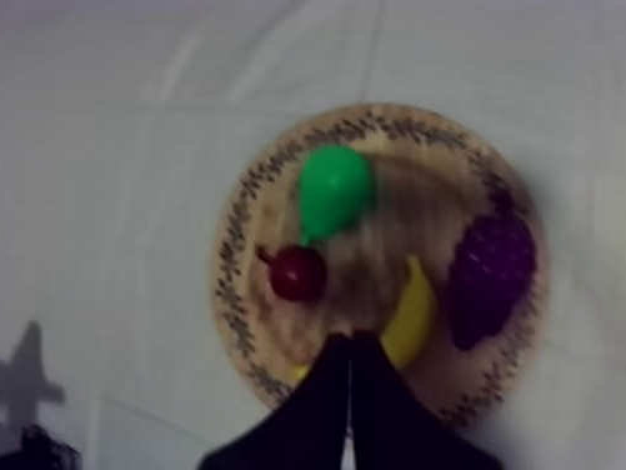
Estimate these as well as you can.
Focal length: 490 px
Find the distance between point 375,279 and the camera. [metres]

approx. 0.429 m

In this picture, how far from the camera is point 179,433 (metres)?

approx. 0.470 m

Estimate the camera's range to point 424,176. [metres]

approx. 0.424 m

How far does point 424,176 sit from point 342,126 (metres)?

approx. 0.090 m

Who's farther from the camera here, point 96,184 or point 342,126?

point 96,184

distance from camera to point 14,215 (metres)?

approx. 0.581 m

